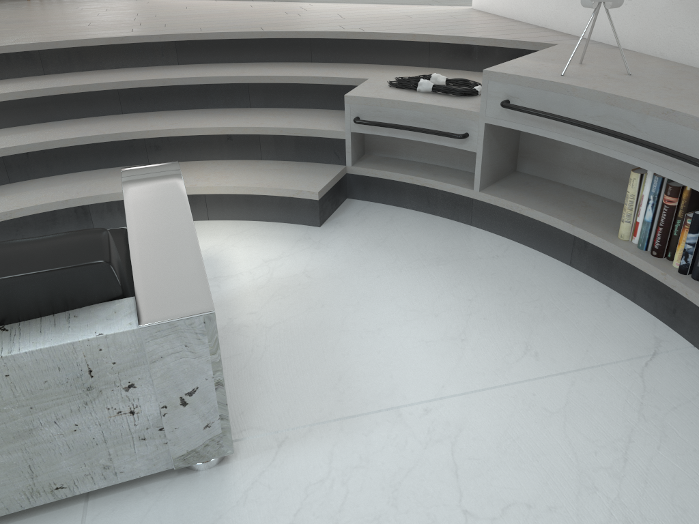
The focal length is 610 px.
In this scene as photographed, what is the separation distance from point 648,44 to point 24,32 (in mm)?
3402

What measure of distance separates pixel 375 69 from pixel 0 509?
8.58 feet

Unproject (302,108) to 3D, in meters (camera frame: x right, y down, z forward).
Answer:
(-0.26, -0.73, 3.26)

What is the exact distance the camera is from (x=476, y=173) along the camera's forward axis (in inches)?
103

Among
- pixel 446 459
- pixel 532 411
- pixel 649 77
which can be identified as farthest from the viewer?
pixel 649 77

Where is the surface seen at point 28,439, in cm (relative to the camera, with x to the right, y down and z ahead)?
(-67, 41, 127)

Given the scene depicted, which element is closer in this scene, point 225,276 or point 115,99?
point 225,276

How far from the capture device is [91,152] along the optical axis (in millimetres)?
2950

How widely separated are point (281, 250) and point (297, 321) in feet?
1.77

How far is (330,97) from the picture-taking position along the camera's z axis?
3.20 m

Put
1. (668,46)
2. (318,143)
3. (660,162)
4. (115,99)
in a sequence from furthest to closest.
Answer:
(115,99)
(318,143)
(668,46)
(660,162)

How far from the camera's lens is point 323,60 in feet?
11.4

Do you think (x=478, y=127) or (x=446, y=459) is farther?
(x=478, y=127)

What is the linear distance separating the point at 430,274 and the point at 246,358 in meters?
0.82

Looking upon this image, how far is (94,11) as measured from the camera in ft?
14.7

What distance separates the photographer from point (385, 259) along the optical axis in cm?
248

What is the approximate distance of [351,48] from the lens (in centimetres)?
340

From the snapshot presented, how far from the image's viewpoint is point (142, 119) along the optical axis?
124 inches

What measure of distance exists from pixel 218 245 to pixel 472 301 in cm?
112

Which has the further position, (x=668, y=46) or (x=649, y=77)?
(x=668, y=46)

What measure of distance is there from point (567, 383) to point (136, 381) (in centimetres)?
121

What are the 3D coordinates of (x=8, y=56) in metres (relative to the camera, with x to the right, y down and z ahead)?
(-1.83, -1.00, 3.24)

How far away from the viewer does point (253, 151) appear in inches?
120
